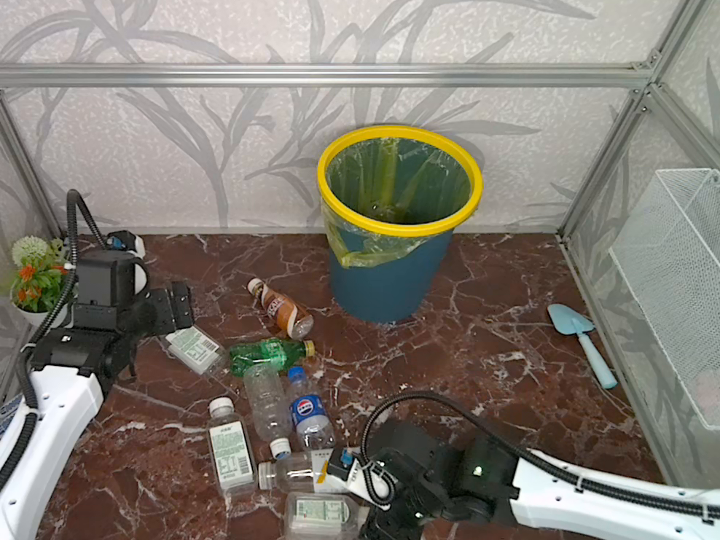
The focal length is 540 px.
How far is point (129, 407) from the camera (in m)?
0.967
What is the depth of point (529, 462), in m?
0.541
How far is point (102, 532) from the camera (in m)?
0.826
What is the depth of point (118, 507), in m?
0.850
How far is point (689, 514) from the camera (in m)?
0.448
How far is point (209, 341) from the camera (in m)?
1.004
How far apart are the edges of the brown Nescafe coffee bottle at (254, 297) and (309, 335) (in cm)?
13.8
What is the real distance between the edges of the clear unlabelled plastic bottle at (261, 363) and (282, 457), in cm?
17.0
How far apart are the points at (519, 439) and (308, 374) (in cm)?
38.3
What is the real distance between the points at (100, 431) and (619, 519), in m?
0.773
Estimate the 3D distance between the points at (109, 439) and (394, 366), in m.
0.530
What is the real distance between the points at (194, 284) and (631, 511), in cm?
86.4
